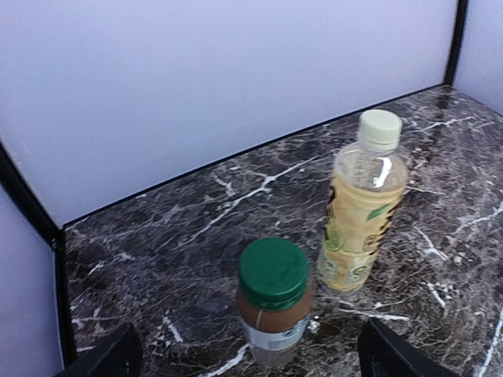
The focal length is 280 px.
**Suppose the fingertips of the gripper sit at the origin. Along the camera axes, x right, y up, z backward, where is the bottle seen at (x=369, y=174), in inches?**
(3.4, 2.5, -3.9)

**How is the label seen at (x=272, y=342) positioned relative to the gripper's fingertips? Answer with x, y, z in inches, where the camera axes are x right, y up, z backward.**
(0.7, -2.2, -3.5)

